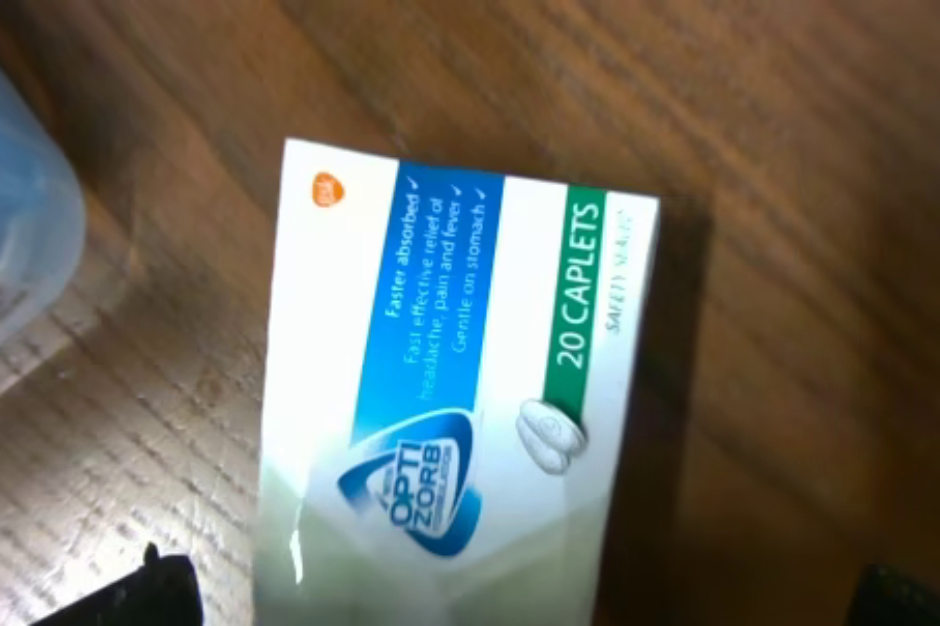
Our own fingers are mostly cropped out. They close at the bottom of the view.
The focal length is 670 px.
Operator: Hey, is the white Panadol box at (460, 276) within 20 mm of your fingertips right now? Answer yes or no.
Robot: no
